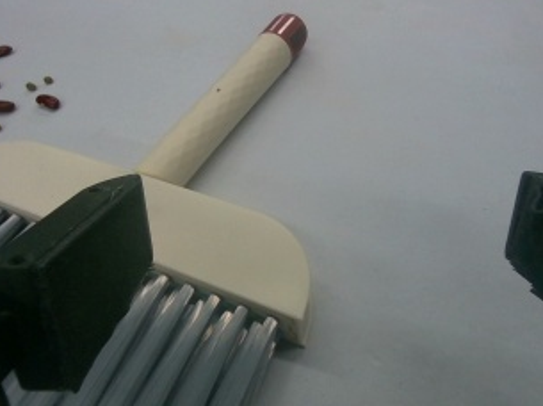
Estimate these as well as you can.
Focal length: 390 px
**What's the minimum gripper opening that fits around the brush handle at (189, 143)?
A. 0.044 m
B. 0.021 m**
B.

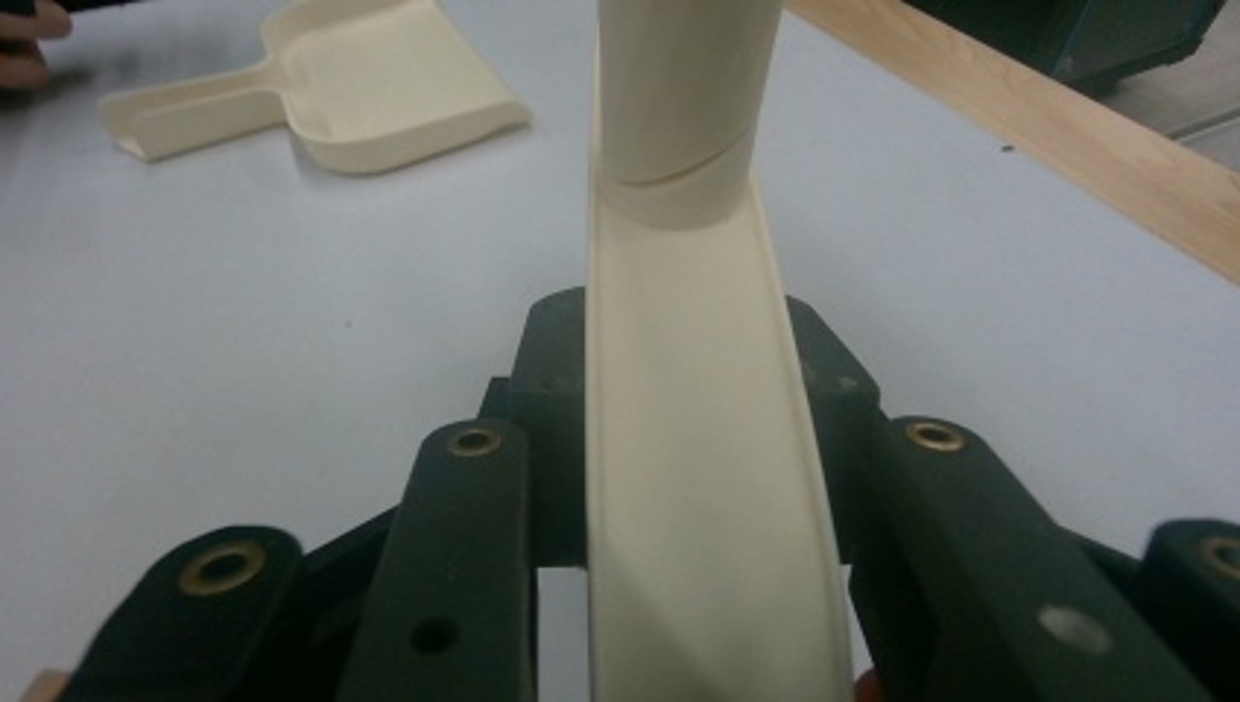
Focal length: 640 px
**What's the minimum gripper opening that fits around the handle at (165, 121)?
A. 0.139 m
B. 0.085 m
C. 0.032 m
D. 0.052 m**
C.

